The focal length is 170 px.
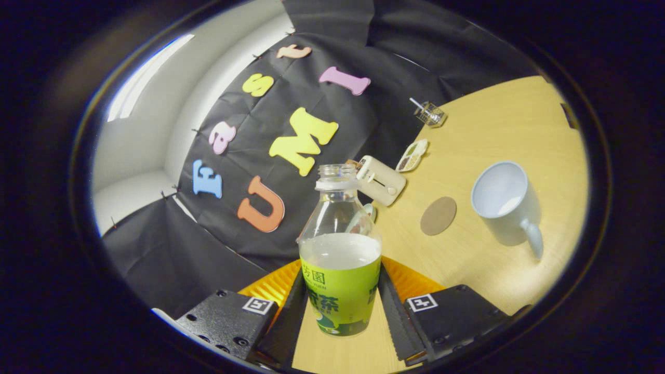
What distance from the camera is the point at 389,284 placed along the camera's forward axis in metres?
0.088

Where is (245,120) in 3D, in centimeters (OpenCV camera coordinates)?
(-56.9, -50.1, 84.1)

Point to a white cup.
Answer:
(506, 200)

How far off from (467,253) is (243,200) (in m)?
1.059

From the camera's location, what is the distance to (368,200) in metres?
0.809

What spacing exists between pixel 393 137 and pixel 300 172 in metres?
0.516

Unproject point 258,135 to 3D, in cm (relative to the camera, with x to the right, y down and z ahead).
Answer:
(-45.6, -36.4, 85.0)

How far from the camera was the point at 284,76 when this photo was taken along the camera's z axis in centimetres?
77.1

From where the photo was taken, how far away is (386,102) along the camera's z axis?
2.403 ft

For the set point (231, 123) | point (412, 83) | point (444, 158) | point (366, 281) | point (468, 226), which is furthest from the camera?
point (231, 123)

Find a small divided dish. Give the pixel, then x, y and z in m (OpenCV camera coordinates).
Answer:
(413, 155), at (0.276, -0.147, 0.553)

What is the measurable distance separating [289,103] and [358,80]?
1.387 feet

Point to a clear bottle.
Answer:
(340, 249)

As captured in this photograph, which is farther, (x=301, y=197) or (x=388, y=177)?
(x=301, y=197)

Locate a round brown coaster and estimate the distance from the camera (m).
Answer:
(438, 215), 0.309 m

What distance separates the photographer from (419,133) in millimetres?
735

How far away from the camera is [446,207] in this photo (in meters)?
0.300

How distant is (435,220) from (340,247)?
300 mm

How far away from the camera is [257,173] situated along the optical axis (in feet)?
2.876

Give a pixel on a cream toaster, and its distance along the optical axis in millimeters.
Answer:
(382, 181), 505 millimeters

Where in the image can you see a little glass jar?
(430, 113)

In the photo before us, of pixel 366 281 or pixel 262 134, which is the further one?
pixel 262 134

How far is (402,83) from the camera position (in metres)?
0.694
